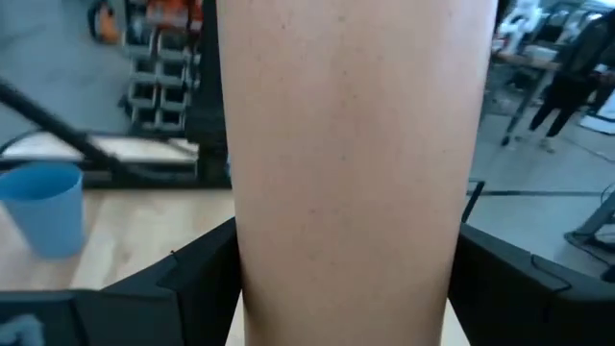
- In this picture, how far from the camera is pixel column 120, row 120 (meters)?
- 2.336 m
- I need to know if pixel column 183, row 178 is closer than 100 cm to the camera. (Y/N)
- Y
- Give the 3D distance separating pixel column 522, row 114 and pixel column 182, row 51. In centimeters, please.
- 379.8 cm
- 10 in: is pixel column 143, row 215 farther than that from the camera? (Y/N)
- Y
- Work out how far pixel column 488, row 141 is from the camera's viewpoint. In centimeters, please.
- 367.6 cm
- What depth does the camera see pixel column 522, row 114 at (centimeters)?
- 369.4 cm
